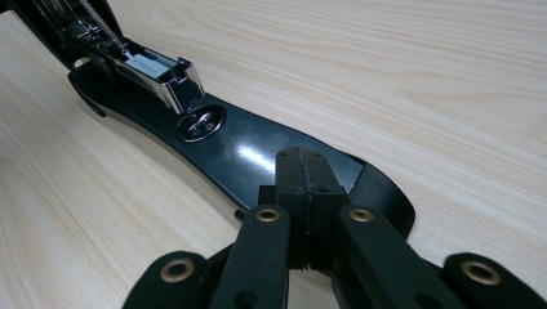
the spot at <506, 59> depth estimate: 16.4 cm.
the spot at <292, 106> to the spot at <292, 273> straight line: 9.7 cm.
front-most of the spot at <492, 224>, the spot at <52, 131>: The spot at <492, 224>.
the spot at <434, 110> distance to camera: 14.9 cm.
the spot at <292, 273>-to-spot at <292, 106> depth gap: 6.4 cm.
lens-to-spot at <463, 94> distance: 15.2 cm.
